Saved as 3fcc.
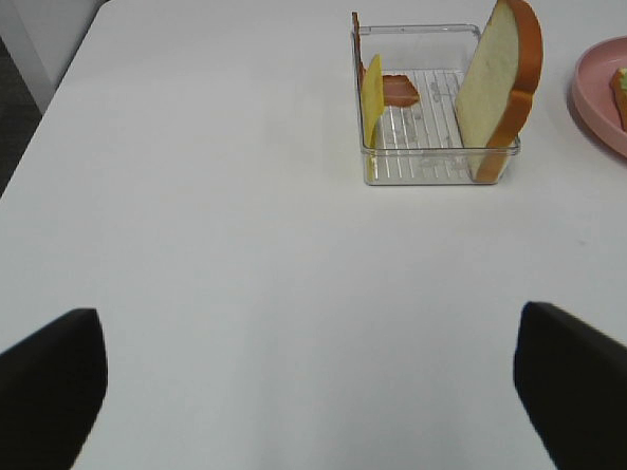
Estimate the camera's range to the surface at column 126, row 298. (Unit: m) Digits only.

0.404

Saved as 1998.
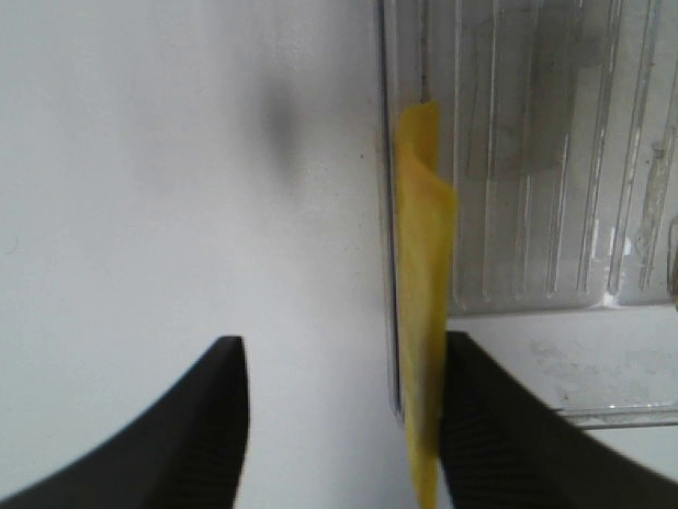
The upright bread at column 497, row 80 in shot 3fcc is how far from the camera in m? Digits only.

0.426

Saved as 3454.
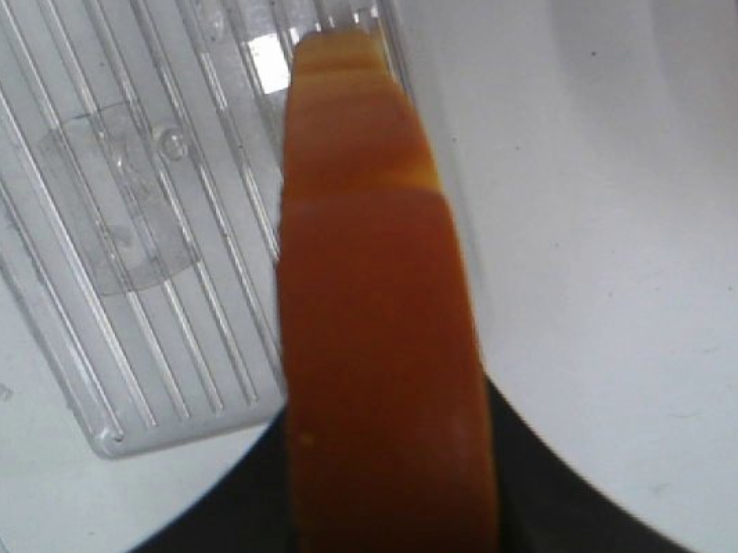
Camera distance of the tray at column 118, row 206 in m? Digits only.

0.196

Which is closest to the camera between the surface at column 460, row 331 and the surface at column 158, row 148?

surface at column 460, row 331

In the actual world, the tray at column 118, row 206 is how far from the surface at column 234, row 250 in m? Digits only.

0.034

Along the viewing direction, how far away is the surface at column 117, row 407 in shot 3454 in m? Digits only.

0.222

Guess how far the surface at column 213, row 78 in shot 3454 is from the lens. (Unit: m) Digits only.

0.181

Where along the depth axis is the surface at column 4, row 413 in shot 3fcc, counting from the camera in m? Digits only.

0.085

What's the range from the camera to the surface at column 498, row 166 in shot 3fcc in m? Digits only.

0.453

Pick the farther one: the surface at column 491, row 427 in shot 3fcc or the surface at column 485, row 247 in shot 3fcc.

surface at column 485, row 247 in shot 3fcc

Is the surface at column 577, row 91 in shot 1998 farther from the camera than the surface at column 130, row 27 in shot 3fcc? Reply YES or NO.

NO

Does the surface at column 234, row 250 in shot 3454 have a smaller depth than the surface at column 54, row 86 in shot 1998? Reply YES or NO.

NO

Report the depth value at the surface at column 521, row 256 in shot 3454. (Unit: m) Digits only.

0.204

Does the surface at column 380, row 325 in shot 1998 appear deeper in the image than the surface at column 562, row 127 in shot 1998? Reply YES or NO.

YES

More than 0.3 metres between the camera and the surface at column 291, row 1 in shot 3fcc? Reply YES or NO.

YES

